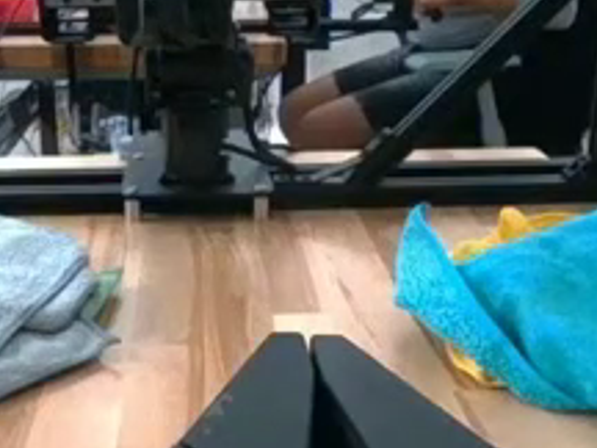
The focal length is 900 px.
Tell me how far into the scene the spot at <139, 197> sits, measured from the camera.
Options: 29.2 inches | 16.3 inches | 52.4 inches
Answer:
29.2 inches
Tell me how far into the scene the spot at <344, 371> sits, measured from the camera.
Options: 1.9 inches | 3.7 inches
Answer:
3.7 inches
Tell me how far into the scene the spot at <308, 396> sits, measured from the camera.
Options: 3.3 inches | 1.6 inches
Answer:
3.3 inches
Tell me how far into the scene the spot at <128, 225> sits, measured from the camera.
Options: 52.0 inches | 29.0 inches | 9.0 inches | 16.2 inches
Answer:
29.0 inches
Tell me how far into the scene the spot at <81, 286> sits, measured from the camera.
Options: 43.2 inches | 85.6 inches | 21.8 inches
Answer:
21.8 inches
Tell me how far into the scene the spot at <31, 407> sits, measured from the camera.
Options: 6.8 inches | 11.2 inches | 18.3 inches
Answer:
18.3 inches
